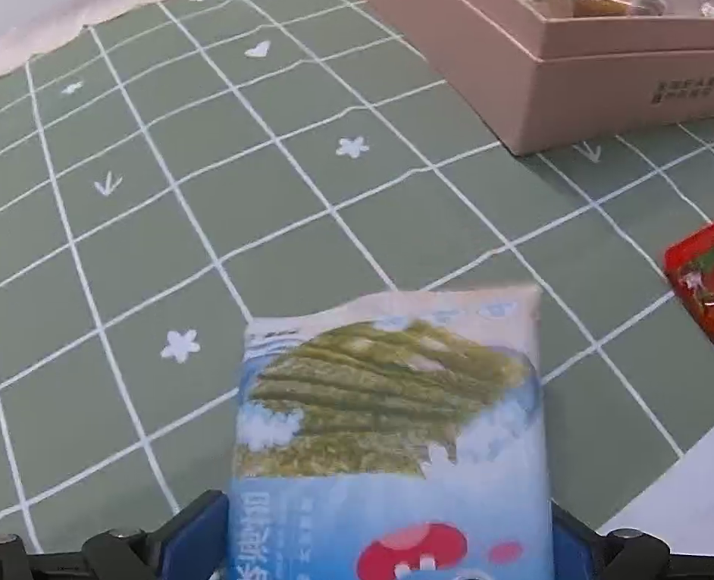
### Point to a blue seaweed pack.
<387, 465>

